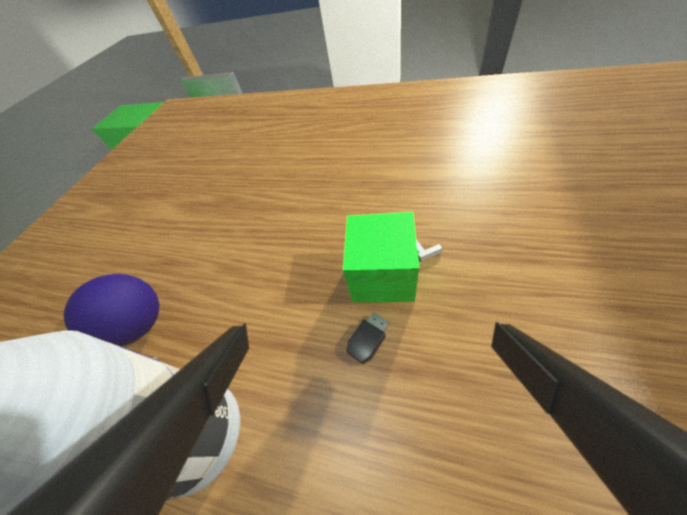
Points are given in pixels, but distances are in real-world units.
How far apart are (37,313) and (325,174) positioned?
315mm

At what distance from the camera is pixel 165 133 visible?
43.7cm

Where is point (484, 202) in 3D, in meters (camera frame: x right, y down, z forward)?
(0.130, -0.051, 0.253)

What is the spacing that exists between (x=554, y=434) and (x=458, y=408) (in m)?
0.050

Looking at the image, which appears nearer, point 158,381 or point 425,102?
point 158,381

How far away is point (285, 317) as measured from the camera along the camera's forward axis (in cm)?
21.8

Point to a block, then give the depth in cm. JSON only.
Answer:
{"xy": [381, 257], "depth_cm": 17.8}

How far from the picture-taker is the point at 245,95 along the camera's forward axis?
0.473 m

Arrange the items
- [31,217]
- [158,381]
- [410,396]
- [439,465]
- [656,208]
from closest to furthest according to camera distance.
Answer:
[158,381] → [439,465] → [410,396] → [656,208] → [31,217]

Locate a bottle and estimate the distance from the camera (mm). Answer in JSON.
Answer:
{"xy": [81, 403], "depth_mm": 90}

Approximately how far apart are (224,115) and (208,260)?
0.974 feet

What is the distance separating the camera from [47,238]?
32.7 centimetres

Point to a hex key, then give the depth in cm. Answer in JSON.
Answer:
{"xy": [427, 252], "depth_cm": 22.4}

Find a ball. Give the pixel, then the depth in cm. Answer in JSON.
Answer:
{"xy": [113, 309], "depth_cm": 19.0}

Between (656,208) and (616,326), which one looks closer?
(616,326)

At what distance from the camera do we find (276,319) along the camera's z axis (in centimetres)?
21.8

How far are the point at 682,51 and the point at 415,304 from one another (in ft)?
9.205

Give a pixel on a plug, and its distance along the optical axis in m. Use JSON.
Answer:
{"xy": [367, 339], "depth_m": 0.187}

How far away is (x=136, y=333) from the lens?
8.08 inches

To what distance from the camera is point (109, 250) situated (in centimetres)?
29.8

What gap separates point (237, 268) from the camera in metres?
0.255

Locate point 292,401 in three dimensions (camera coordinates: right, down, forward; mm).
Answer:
(-34, 96, 182)
